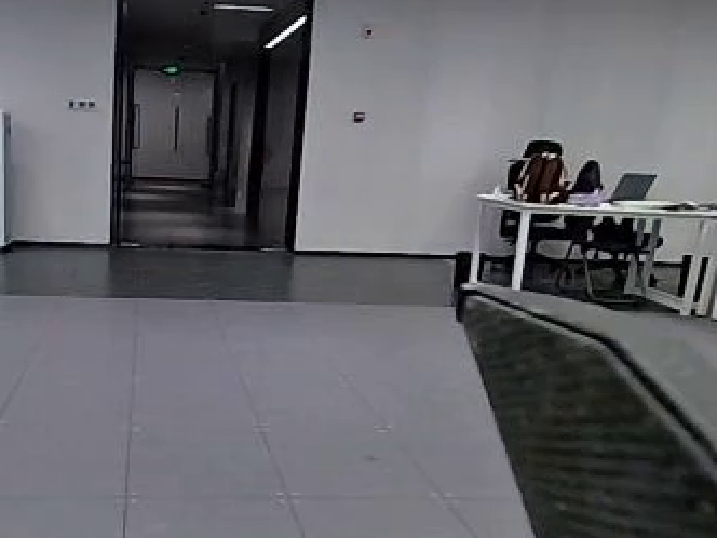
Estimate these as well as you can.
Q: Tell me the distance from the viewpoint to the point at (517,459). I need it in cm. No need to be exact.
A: 9
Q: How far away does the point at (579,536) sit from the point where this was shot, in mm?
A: 76
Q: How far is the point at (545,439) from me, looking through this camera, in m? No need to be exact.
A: 0.08
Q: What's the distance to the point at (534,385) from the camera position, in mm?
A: 82
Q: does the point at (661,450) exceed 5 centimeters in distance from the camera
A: yes
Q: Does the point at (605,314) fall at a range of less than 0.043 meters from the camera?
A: no
